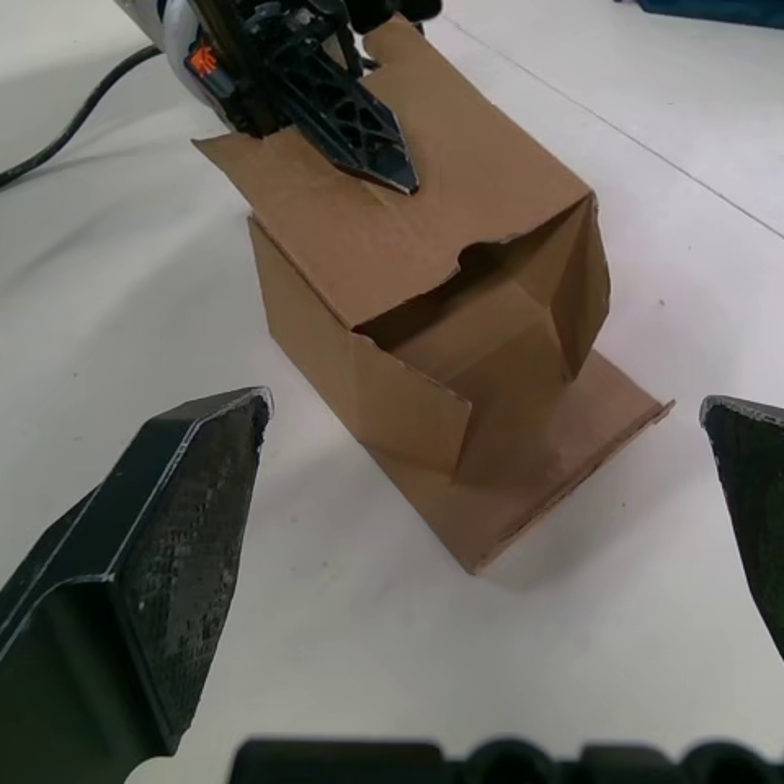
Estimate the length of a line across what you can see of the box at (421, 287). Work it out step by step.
Real size: about 11.6 cm
Edges: (310, 379), (565, 170)
Apparent size = sqrt((565 - 310)^2 + (379 - 170)^2) = 330 px
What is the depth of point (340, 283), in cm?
18.6
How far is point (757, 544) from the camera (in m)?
0.088
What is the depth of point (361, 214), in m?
0.199
